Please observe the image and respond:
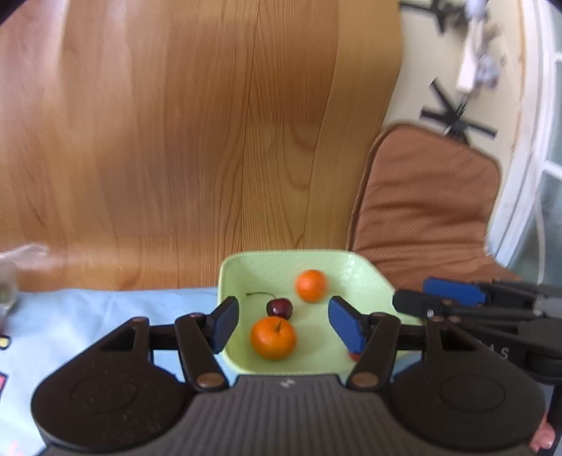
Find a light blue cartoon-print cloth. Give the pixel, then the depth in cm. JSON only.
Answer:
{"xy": [105, 312], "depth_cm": 24.2}

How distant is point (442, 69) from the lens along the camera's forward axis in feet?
0.94

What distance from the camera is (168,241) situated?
1.066ft

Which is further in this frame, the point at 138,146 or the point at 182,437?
the point at 138,146

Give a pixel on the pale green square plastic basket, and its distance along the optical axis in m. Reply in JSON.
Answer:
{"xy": [365, 270], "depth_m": 0.299}

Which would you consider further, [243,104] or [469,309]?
[243,104]

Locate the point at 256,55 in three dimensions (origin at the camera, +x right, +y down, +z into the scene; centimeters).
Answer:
(-3.2, -19.3, 22.1)

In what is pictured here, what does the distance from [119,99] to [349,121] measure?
273 mm

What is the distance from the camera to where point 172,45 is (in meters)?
0.19

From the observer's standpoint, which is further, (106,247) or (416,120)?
(416,120)

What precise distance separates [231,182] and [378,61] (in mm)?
236

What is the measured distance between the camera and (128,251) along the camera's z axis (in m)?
0.31

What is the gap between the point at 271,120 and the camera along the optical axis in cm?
27.1

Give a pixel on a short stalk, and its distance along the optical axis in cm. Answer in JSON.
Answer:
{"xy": [273, 337], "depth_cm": 21.2}

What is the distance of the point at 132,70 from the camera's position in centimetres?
19.6

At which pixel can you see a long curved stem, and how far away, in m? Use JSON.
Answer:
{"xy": [262, 293], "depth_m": 0.311}

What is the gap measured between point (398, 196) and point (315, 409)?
14.27 inches

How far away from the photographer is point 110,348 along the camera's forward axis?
0.225 feet

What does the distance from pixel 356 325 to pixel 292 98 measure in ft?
0.81

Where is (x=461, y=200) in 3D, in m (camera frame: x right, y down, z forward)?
(0.318, -0.074, 0.397)

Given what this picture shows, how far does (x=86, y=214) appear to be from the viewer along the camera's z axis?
0.27 metres
